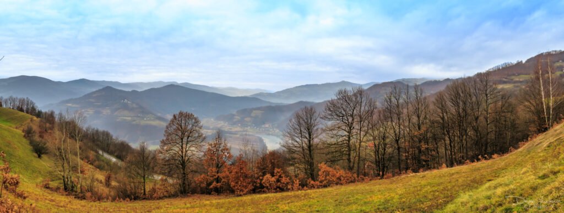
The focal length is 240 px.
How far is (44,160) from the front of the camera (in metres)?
59.1

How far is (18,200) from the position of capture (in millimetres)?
21141

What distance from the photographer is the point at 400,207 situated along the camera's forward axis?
16.1 meters

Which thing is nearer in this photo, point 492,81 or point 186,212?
point 186,212

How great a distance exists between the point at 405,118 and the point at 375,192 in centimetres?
3133

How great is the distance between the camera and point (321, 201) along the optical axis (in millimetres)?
23047

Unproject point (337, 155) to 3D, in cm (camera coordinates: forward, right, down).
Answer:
(4366, 998, 875)

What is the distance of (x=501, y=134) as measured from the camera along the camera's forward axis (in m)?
51.8

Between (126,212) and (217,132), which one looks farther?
(217,132)

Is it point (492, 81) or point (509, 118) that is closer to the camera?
point (509, 118)

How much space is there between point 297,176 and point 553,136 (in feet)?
109

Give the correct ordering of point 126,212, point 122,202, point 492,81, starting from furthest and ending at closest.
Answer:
point 492,81
point 122,202
point 126,212

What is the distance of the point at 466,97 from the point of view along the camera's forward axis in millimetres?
48594

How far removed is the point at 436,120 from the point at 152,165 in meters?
61.4

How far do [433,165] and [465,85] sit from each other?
1929 centimetres

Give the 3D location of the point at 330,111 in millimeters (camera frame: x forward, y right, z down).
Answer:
(43125, 8497, 874)

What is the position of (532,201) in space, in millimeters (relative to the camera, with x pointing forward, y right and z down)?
(9500, 9722, 3679)

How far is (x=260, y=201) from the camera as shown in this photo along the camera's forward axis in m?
27.2

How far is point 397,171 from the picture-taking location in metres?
44.6

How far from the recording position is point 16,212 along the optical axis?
46.5ft

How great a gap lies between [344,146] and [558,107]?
4321cm

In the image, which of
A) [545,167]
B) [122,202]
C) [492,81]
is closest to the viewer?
[545,167]

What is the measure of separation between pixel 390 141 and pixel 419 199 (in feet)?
108
